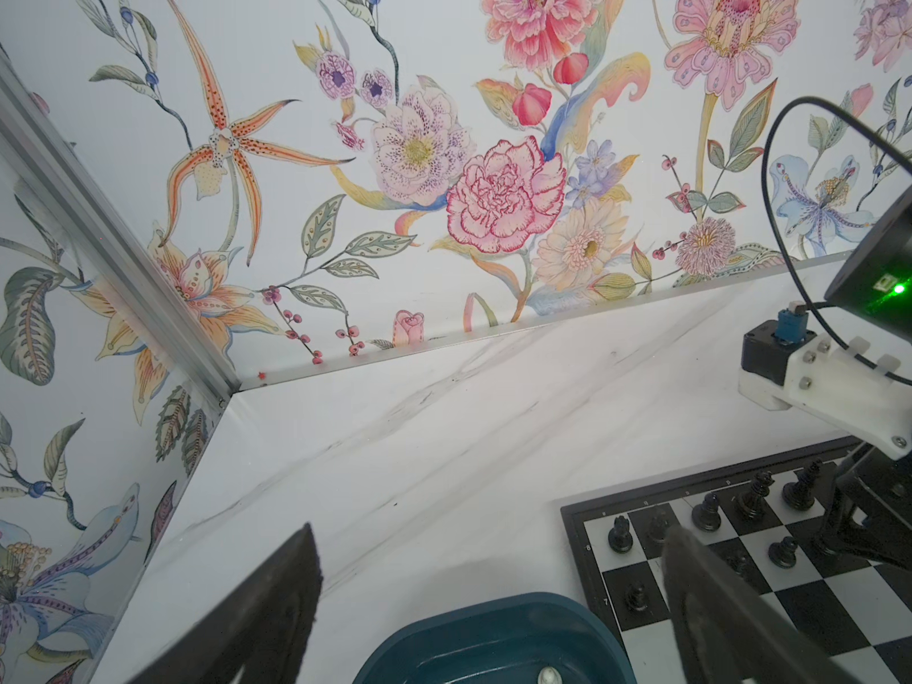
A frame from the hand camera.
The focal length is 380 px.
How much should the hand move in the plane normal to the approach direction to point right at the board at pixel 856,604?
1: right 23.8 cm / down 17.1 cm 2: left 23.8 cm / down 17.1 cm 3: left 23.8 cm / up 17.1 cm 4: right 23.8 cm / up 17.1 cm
1
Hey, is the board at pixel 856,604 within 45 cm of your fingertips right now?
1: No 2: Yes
2
